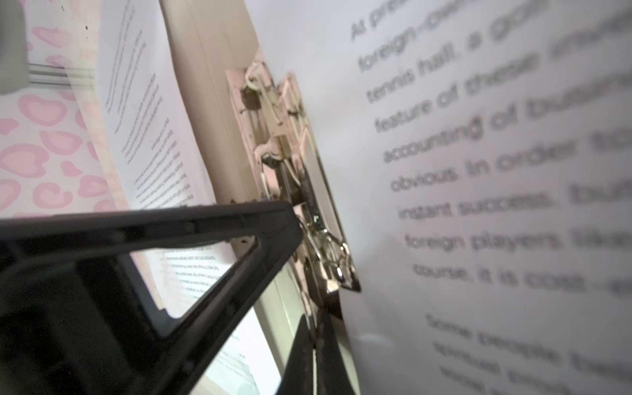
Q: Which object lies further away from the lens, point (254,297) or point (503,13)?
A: Point (254,297)
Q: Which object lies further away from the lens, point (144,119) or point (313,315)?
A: Point (144,119)
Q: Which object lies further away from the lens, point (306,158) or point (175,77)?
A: Point (175,77)
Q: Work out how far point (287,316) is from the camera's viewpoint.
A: 3.9 inches
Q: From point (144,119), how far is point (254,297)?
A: 5.5 inches
